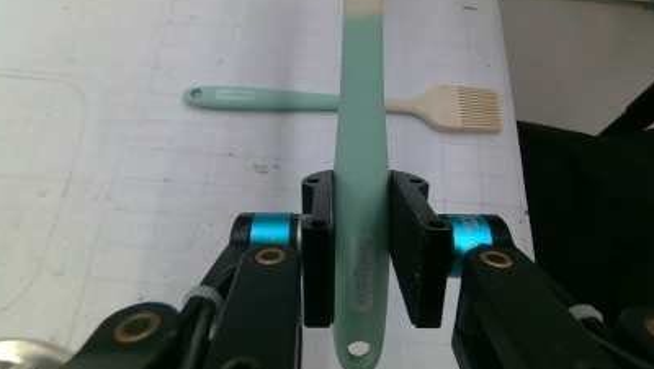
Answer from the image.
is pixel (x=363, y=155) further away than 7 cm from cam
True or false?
true

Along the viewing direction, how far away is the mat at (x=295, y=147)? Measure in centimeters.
22.0 cm

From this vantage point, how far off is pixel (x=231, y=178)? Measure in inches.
8.3 in

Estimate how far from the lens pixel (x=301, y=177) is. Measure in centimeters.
21.4 cm

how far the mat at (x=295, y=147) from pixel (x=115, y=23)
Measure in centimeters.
15.8 cm

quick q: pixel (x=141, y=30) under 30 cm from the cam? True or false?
true

